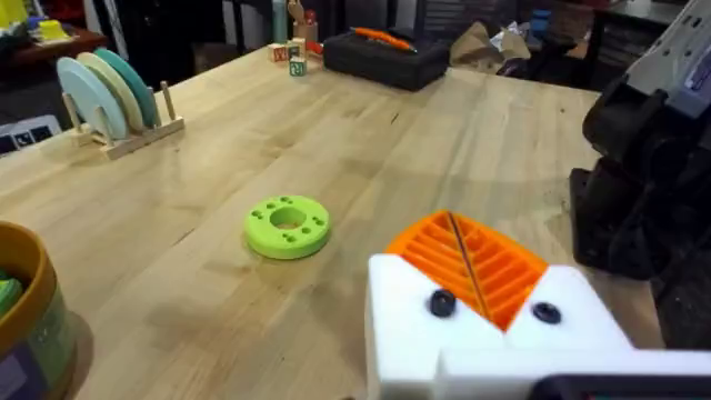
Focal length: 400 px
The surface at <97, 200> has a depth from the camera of 46.3 centimetres.
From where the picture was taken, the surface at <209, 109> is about 68.3 centimetres away.
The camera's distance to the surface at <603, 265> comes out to 40.5 centimetres.
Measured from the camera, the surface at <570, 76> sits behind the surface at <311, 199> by 119.7 centimetres.
